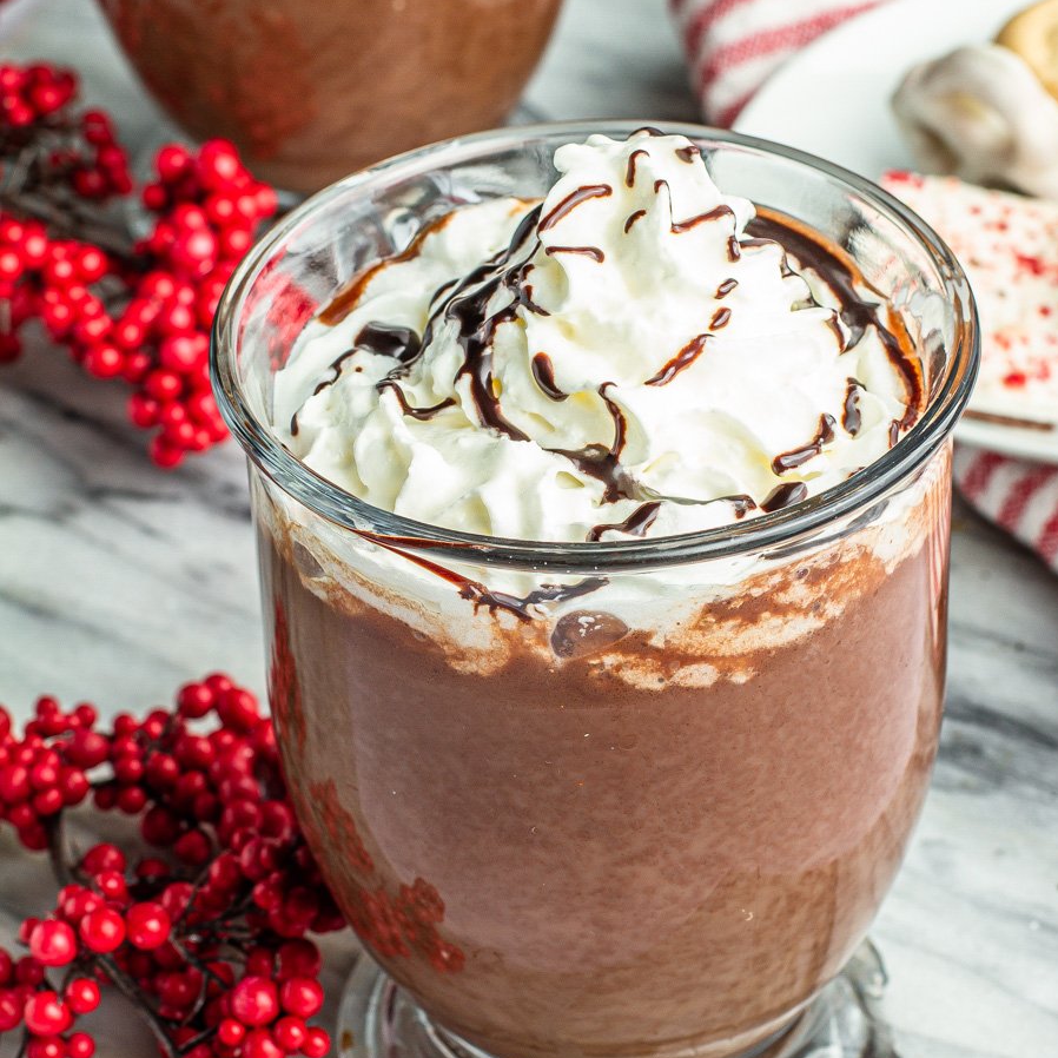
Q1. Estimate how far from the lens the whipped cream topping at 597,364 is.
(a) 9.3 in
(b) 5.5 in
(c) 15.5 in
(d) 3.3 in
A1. c

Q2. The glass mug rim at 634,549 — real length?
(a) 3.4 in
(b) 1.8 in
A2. a

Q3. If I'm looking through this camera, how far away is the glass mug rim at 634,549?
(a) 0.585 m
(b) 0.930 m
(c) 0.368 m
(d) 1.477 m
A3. c

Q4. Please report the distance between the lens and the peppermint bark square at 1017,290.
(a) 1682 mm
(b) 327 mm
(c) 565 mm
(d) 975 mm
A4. c

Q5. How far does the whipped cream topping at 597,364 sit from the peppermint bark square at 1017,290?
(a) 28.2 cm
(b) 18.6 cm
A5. b

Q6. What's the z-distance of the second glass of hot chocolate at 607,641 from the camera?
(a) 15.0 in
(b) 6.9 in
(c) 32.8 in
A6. a

